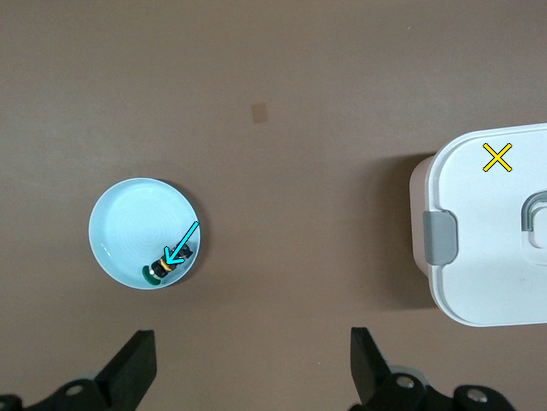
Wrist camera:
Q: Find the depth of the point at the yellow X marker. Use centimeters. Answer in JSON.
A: {"result_cm": 37.6}
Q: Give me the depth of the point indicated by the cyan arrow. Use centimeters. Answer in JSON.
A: {"result_cm": 52.1}
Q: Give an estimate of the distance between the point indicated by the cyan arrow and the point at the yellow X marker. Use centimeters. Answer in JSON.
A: {"result_cm": 46.9}
